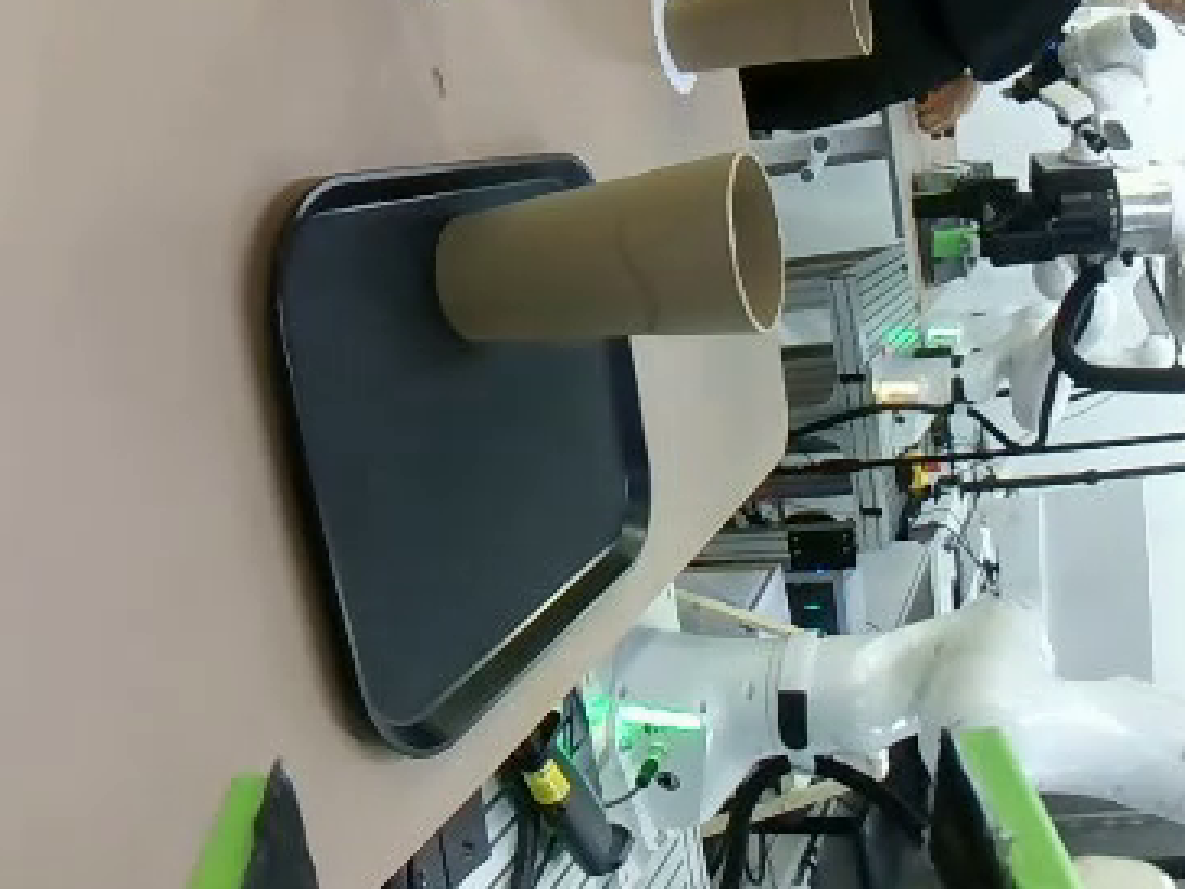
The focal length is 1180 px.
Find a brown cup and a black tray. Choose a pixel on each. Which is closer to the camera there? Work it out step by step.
Brown cup: at (659, 252), depth ~ 52.0 cm
Black tray: at (470, 470), depth ~ 59.4 cm
Compare the depths: 52.0 < 59.4
Answer: brown cup
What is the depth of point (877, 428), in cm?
249.6
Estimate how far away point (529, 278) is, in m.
0.551
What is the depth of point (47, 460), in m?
0.347
